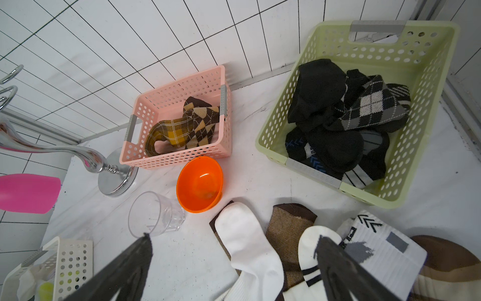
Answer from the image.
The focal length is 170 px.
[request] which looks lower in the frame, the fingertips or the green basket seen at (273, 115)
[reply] the fingertips
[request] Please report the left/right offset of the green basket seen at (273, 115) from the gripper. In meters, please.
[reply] right by 0.074
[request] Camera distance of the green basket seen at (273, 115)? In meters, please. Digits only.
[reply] 0.322
